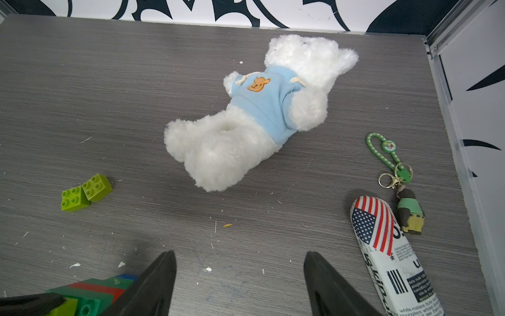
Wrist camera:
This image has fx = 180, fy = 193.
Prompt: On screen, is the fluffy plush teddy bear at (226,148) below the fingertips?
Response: no

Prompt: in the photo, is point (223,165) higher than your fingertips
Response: yes

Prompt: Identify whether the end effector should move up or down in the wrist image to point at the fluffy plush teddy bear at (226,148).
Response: up

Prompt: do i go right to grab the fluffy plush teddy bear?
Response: no

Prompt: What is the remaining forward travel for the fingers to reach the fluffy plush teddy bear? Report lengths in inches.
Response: 4.2 in

